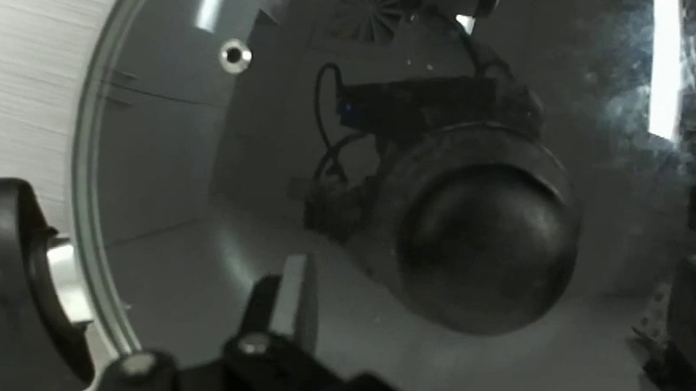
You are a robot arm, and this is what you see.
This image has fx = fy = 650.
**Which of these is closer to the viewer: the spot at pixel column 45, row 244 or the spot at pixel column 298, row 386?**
spot at pixel column 298, row 386

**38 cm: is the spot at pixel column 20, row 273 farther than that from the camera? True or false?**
False

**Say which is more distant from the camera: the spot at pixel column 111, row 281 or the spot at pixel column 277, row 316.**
spot at pixel column 111, row 281

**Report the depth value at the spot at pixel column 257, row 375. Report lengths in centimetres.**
10.7

